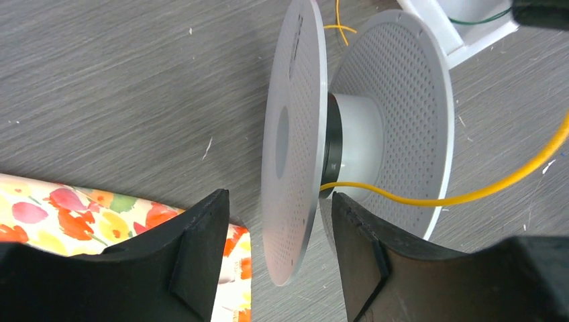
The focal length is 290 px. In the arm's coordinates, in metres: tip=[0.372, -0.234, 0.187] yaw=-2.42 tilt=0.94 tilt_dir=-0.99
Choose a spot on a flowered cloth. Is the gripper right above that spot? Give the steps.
Flowered cloth: at (66, 219)
Where the gripper would land: (252, 187)
Offset right in the picture ~ -0.174 m
Offset up in the picture ~ -0.030 m
Picture right, in the arm's axes = (cos(yaw), sin(yaw)) = (cos(-2.42), sin(-2.42)) = (-0.751, -0.661)
Picture up, in the arm's axes = (-sin(yaw), cos(yaw)) = (0.661, -0.751)
Move = offset right * picture right + offset up * picture up = -0.174 * (-0.751, -0.661) + (-0.030) * (0.661, -0.751) = (0.111, 0.138) m
Target = tip + move = (0.372, -0.234) + (0.111, 0.138) = (0.483, -0.096) m
Distance to move = sqrt(0.111**2 + 0.138**2) = 0.177 m
Lined up (within 0.02 m)? 0.177 >= 0.02, so no
